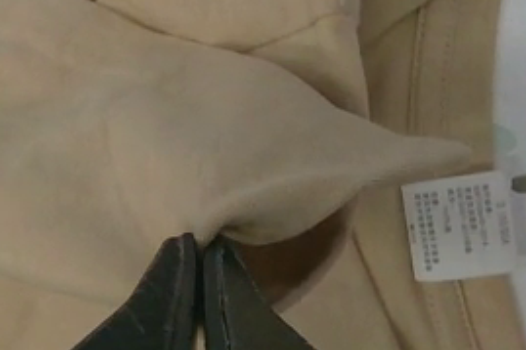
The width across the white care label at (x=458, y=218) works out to 30 mm.
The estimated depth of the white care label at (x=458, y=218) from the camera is 234 mm.
